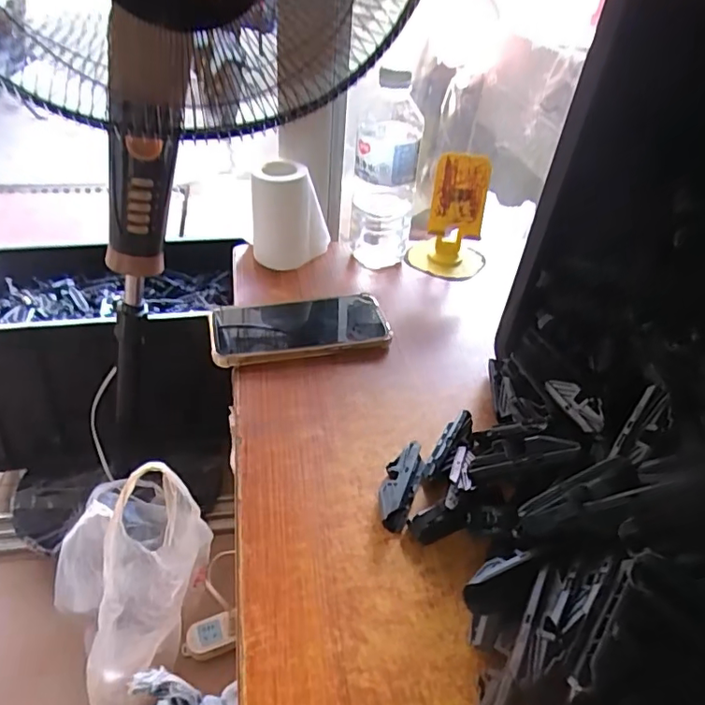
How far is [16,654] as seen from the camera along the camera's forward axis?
2.778 feet

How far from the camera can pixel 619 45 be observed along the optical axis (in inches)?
13.59

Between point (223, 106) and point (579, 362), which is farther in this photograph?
point (223, 106)

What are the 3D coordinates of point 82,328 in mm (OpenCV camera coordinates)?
(-450, -40, 922)

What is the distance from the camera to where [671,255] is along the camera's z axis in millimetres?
391

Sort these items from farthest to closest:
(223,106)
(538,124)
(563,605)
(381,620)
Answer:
(538,124)
(223,106)
(381,620)
(563,605)

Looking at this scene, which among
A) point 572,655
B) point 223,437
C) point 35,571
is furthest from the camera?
point 223,437

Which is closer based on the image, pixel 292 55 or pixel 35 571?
pixel 292 55

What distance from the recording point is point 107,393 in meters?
1.023

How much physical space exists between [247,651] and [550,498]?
0.650ft

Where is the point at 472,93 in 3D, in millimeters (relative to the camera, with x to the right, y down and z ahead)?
(422, -908, 1940)

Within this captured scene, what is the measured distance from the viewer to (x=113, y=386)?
100.9cm

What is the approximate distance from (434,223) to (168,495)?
1.482 feet

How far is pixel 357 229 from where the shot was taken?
679 millimetres

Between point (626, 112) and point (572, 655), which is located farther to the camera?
point (626, 112)

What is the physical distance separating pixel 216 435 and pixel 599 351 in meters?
0.843

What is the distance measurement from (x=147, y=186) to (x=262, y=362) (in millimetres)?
291

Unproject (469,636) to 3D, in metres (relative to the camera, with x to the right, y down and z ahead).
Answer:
(0.069, 0.167, 0.325)

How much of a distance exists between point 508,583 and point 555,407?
0.149 meters

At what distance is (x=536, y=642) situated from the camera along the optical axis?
288 millimetres

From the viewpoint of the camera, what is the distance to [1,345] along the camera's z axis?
929mm

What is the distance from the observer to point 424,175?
74.7 centimetres

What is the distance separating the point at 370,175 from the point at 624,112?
0.912 feet
